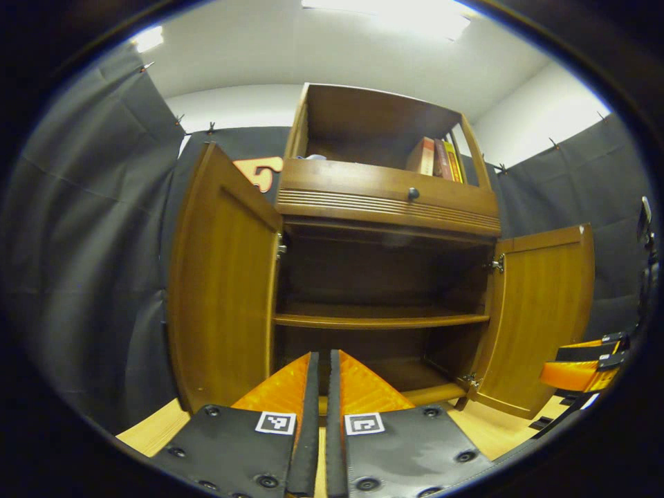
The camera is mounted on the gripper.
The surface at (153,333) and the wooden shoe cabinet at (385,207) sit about 102.8 cm from each other.
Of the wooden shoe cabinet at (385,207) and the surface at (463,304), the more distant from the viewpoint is the surface at (463,304).
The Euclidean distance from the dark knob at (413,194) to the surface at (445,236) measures 13.7 cm.
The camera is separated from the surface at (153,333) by 64.8 cm.
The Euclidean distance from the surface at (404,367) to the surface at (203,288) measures 80.4 cm.
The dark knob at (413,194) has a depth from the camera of 44.6 cm.
